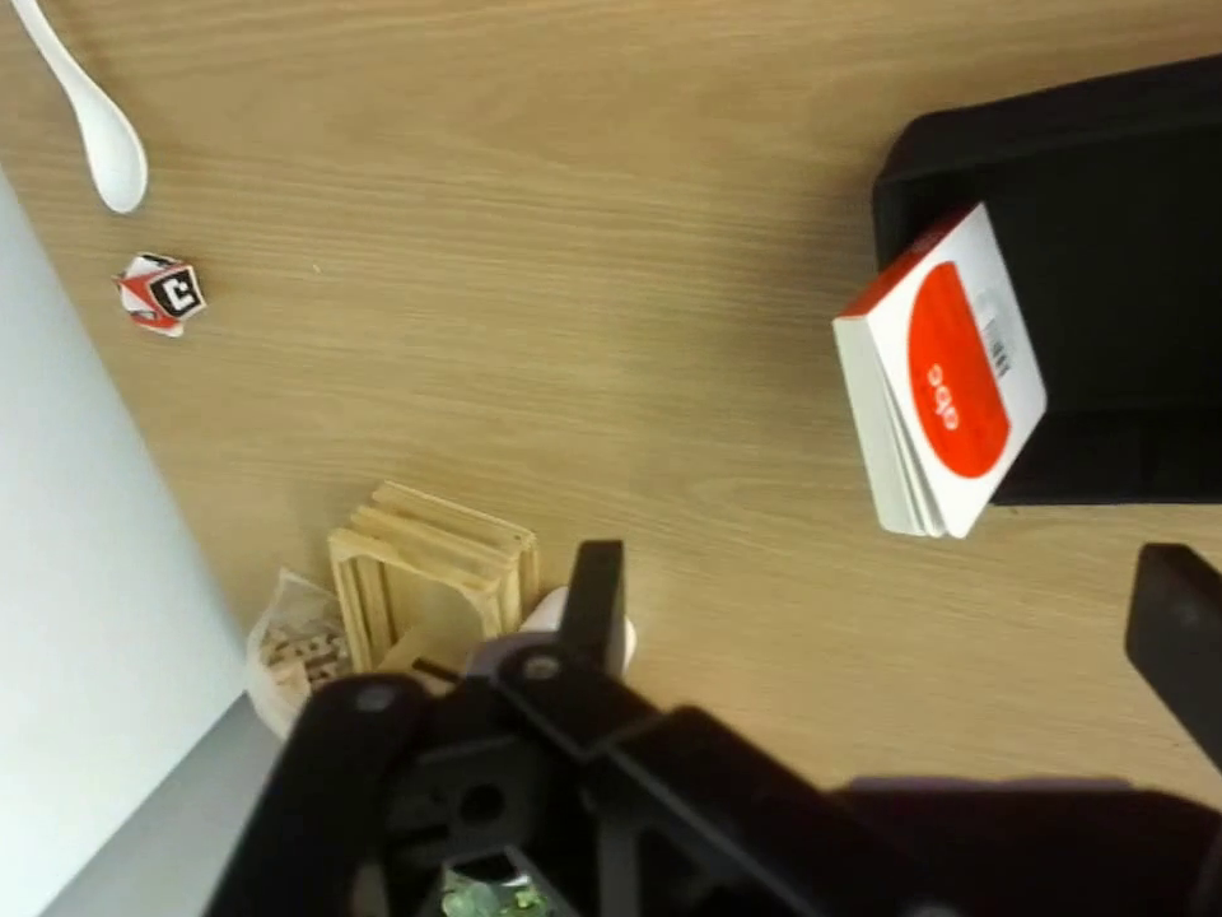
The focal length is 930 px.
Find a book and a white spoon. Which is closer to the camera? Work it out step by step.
Book: pixel (940, 367), depth ≈ 33.5 cm
White spoon: pixel (119, 167), depth ≈ 49.9 cm
Depths: 33.5 < 49.9
Answer: book
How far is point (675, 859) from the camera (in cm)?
10.0
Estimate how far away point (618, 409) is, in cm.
49.2
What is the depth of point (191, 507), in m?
0.696
